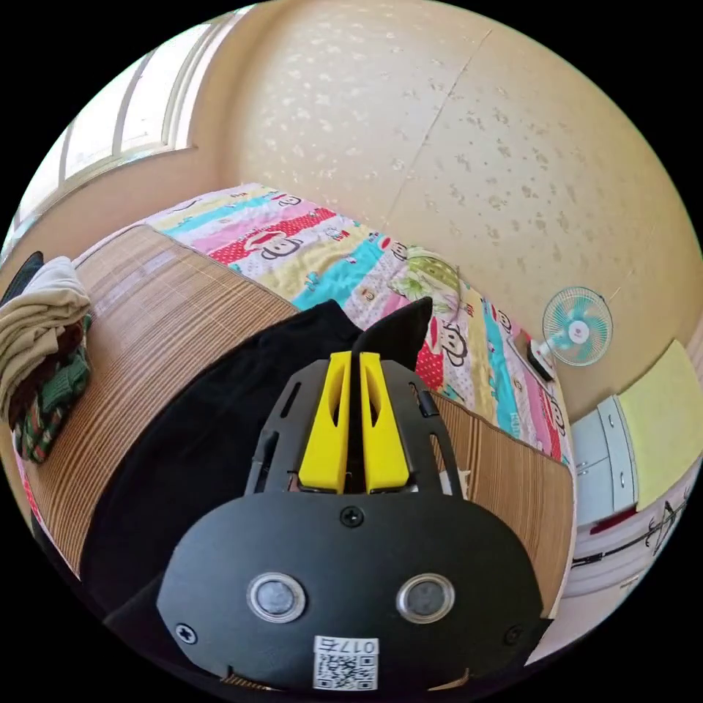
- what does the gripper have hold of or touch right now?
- Looks like black fabric
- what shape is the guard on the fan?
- The fan guard is round.
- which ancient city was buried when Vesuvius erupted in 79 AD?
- Pompeii was buried by that eruption, along with nearby Herculaneum.
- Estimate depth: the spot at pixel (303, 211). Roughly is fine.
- Roughly 785 mm.
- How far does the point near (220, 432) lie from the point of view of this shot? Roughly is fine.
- Roughly 267 mm.
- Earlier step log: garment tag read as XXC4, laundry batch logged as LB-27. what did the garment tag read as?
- XXC4
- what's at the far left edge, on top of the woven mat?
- It's a pile of folded clothes or fabric.
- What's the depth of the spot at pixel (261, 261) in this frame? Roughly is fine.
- Roughly 503 mm.
